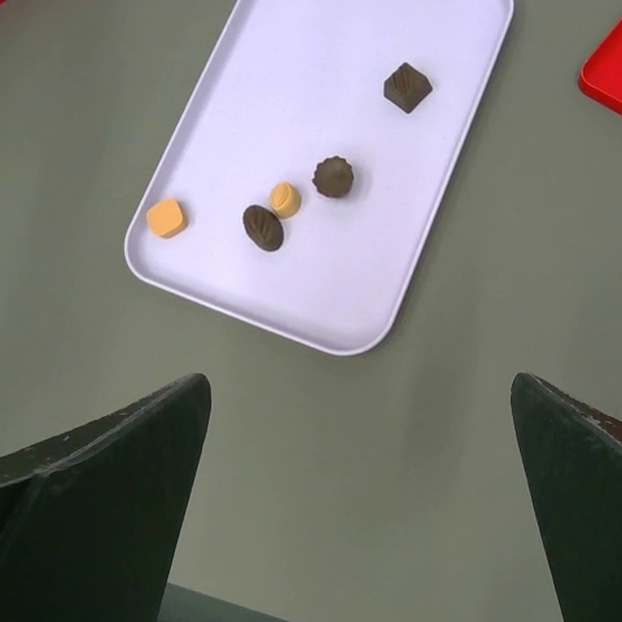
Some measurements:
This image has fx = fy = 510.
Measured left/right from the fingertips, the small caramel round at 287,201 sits 2.2 inches left.
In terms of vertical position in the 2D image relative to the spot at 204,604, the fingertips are further up.
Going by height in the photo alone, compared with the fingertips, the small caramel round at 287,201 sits higher.
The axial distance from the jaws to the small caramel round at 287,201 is 8.5 inches.
